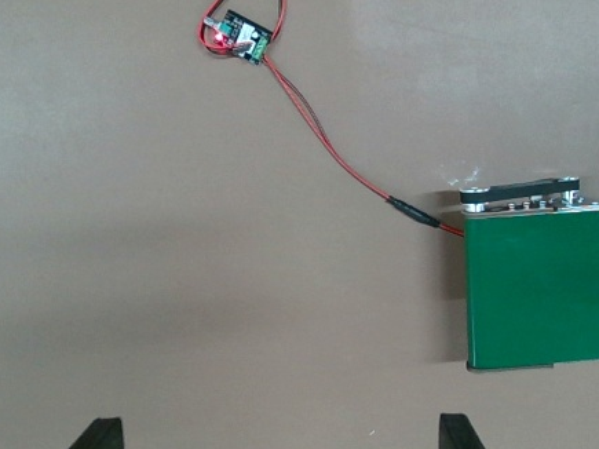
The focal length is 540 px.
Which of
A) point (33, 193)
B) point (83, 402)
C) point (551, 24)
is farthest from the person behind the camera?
point (83, 402)

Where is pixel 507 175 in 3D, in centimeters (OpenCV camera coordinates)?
(21.5, -5.1, 54.4)

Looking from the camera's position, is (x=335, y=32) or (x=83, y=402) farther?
(x=83, y=402)

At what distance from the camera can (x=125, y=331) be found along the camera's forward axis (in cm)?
58.9

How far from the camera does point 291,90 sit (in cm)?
53.6

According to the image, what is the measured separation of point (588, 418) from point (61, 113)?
661 mm

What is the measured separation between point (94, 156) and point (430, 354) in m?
0.415

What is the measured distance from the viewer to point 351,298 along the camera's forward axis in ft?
1.882

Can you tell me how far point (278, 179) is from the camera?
553 millimetres

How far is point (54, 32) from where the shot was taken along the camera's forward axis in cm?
53.4

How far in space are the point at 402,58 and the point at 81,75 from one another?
0.321 m

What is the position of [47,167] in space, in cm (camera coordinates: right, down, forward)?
(-26.0, -5.9, 55.9)

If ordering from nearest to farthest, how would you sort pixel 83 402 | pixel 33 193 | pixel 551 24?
pixel 551 24 → pixel 33 193 → pixel 83 402

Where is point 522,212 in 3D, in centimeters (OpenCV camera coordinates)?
(20.7, -1.1, 48.6)

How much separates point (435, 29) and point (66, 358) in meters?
0.525

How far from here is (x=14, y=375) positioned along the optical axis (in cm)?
60.3

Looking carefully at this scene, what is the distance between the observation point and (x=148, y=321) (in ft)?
1.924

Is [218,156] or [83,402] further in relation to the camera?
[83,402]

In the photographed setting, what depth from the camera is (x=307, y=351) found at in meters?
0.587

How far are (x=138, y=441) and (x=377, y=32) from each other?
1.698ft

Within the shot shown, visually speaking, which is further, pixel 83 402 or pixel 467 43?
pixel 83 402

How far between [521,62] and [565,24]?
0.055m

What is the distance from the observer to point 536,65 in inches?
20.57
